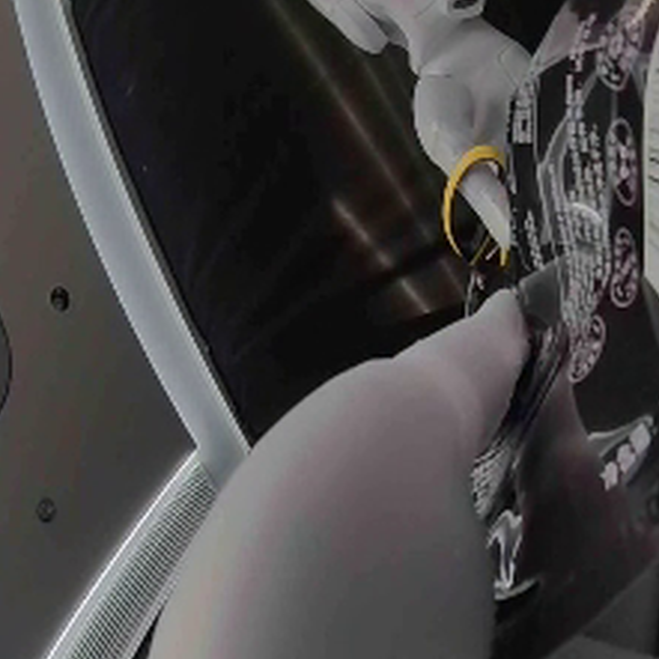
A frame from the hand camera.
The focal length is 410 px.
### How far off is the point at (x=275, y=389) from whoever took this picture? Use feet. Just the number.
6.0

### Based on this photo, what's the distance between the point at (x=290, y=162) and the point at (x=251, y=332)? Use feet. Just the number.
2.0

### Tell me the distance between the camera and the point at (x=174, y=550). Use feet. Just the number.
5.0

### Not the pixel distance, the real one: how far is the point at (x=126, y=392) from the point at (x=168, y=508)? Use feet. Just the number.
1.3

### How far does the camera sit from the point at (x=251, y=332)? Use feet. Just the number.
5.8

### Depth reading at the point at (x=290, y=326)? Use feet. Just the number.
5.5

### Depth to the point at (x=168, y=508), please. Use feet. Just the number.
5.2

